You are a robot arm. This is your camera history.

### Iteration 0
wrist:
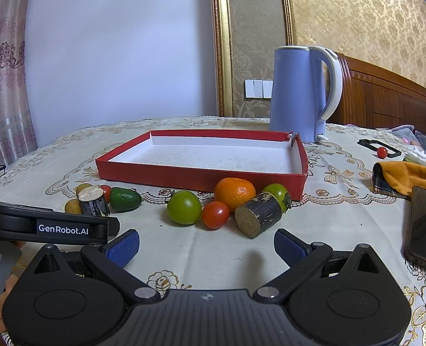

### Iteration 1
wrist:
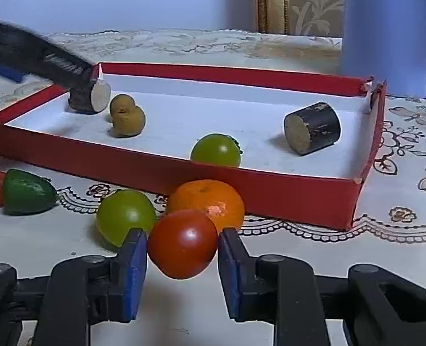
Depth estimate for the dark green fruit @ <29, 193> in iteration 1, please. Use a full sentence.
The camera depth at the dark green fruit @ <29, 193> in iteration 1 is 26.5 cm.

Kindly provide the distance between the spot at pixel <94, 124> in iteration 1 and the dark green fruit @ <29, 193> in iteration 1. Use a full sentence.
Measured in 3D, the distance from the spot at pixel <94, 124> in iteration 1 to the dark green fruit @ <29, 193> in iteration 1 is 15.5 cm.

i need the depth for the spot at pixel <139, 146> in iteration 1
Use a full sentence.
Seen from the camera, the spot at pixel <139, 146> in iteration 1 lies at a depth of 35.9 cm.

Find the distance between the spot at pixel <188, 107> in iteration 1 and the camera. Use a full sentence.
From where the picture was taken, the spot at pixel <188, 107> in iteration 1 is about 42.6 cm away.

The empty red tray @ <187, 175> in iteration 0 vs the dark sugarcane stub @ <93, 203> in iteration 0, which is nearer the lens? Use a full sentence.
Of the two, the empty red tray @ <187, 175> in iteration 0 and the dark sugarcane stub @ <93, 203> in iteration 0, the one nearest the camera is the dark sugarcane stub.

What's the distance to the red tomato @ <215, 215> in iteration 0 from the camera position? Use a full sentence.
The estimated depth of the red tomato @ <215, 215> in iteration 0 from the camera is 19.6 cm.

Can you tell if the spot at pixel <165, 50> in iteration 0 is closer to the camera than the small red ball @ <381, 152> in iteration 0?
No

